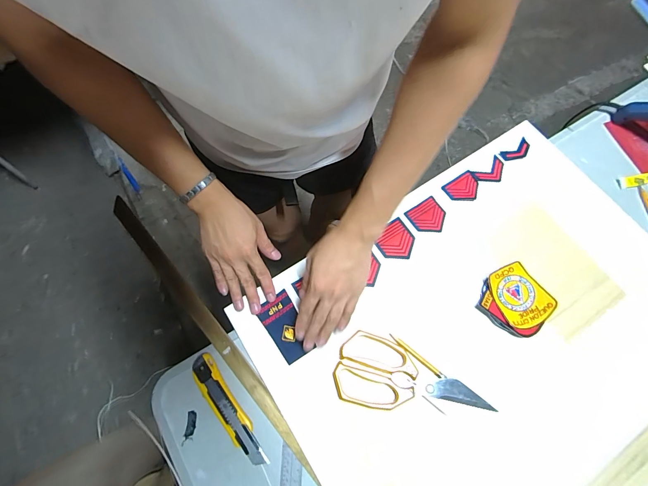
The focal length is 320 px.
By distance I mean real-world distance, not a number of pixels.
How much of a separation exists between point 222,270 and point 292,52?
0.33 m

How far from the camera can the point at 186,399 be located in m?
0.46

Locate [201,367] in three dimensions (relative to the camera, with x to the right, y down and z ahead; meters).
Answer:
(-0.179, 0.181, 0.469)

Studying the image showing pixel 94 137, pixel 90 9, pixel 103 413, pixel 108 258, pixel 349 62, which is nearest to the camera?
pixel 90 9

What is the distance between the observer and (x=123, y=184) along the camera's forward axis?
4.641 feet

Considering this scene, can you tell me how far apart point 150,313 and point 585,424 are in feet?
4.23

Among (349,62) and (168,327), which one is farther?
(168,327)

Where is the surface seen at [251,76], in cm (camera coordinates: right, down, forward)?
(-6.0, -13.8, 26.6)

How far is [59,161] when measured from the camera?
1.36 m

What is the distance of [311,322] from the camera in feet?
1.44

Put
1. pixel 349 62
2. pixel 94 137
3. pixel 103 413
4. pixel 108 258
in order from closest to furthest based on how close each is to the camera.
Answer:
pixel 349 62
pixel 103 413
pixel 108 258
pixel 94 137

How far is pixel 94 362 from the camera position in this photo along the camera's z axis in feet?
3.81

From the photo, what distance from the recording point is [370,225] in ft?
1.30

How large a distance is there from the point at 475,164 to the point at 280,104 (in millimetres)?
435

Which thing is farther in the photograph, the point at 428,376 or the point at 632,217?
the point at 632,217

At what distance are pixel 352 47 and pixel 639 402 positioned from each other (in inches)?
24.93

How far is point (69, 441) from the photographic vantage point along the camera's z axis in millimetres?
1040

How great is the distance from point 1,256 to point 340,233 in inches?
62.30

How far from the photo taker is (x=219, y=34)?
0.23 m

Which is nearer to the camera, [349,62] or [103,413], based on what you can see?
[349,62]

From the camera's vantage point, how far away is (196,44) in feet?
0.76

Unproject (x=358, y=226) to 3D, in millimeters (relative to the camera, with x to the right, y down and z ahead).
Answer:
(43, -20, 397)

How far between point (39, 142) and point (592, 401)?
1900 millimetres
